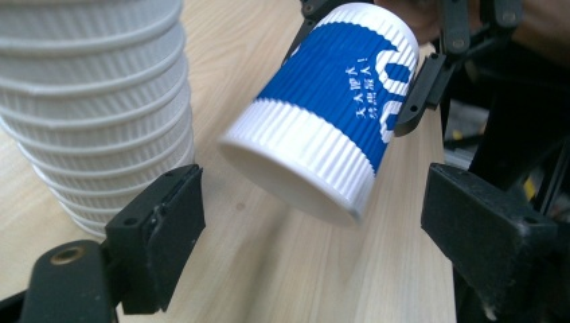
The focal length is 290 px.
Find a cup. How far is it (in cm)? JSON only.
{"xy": [303, 143], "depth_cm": 10.7}
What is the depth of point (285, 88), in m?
0.119
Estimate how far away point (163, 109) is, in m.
0.127
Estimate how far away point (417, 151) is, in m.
0.276
